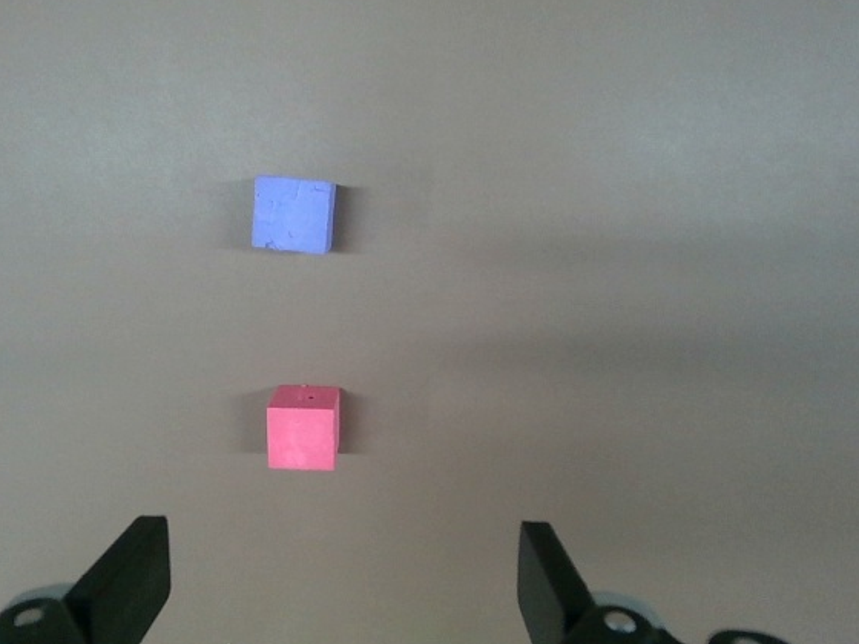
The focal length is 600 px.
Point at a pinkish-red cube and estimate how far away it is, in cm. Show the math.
Position in the image: (302, 427)
Edges: (303, 385), (303, 469)
Size in the image = 469 - 385 = 84 px
Physical size ≈ 8.0 cm
Distance from the camera = focal length · physical size / size in the image = 600 · 8.0 / 84 = 57.1 cm
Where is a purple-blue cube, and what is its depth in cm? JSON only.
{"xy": [296, 213], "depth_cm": 48.5}
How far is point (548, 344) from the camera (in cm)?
57.1
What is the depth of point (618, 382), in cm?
57.9
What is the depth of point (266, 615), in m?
0.642
